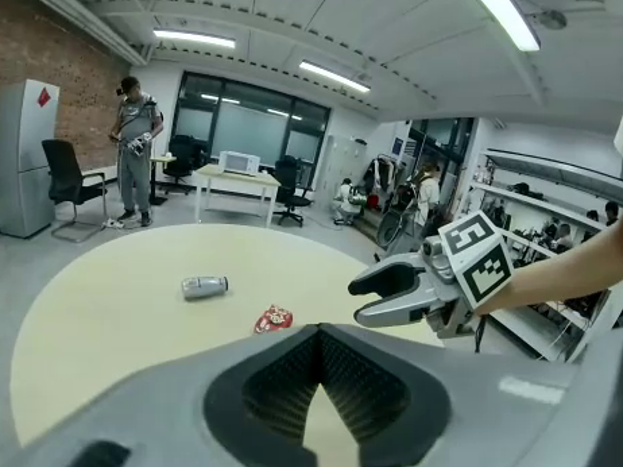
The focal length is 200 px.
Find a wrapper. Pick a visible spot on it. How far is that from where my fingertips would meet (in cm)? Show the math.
Where the fingertips would meet: at (325, 322), depth ~ 11.0 cm
Wrapper: at (273, 319), depth ~ 39.1 cm
Ahead = object depth - fingertip depth = 39.1 - 11.0 = 28.1 cm
Right of the fingertips ~ -8.6 cm
Down from the fingertips ~ 13.1 cm
Straight-line distance = sqrt(ahead**2 + right**2 + down**2) = sqrt(28.1**2 + (-8.6)**2 + 13.1**2) = 32.2 cm
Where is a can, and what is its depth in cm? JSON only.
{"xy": [204, 286], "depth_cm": 41.1}
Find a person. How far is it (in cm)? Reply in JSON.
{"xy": [135, 154], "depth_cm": 175.0}
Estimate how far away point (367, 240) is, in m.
3.661
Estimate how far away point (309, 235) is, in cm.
319.1
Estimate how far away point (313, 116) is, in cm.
460.8
